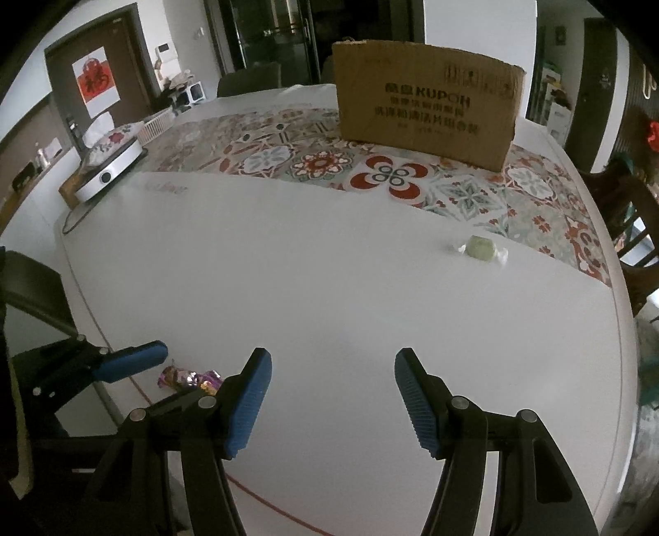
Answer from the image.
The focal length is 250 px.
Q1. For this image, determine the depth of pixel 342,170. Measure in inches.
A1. 10.8 in.

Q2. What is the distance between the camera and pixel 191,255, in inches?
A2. 8.8 in.

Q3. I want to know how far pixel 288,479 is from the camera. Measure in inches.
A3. 4.4 in.

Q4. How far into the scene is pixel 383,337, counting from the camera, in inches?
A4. 6.2 in.

